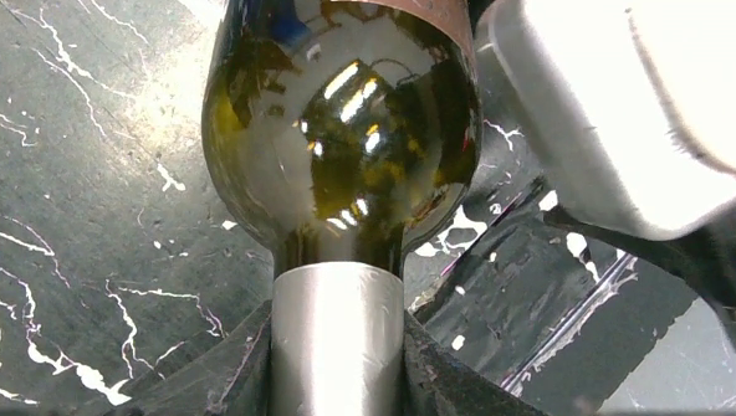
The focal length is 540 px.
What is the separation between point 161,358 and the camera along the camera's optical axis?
0.824ft

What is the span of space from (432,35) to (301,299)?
0.068m

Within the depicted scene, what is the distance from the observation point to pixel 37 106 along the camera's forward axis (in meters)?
0.236

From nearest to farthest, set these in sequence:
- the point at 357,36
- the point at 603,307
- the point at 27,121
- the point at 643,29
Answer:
the point at 643,29 < the point at 357,36 < the point at 27,121 < the point at 603,307

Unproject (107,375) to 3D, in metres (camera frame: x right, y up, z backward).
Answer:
(-0.124, -0.080, -0.245)

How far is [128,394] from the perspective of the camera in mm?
248

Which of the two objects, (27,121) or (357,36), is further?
(27,121)

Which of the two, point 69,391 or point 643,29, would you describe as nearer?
point 643,29

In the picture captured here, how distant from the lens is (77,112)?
240 millimetres

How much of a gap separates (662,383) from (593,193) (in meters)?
0.303

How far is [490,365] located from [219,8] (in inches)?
9.21

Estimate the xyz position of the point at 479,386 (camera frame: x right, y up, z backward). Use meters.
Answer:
(0.018, -0.029, -0.085)

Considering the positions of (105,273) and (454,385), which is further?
(105,273)

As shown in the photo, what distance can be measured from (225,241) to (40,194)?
0.279ft

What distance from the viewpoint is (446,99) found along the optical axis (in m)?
0.127

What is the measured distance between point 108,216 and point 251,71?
0.157 meters

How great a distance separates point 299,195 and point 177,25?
173 millimetres

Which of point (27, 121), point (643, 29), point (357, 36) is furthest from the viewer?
point (27, 121)

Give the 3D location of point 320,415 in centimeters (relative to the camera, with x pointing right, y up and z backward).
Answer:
(-0.9, -4.0, -10.2)

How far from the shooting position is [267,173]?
12.0 cm

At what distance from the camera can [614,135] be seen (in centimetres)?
7.4

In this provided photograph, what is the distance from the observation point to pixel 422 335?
0.366 feet

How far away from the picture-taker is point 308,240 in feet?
0.384
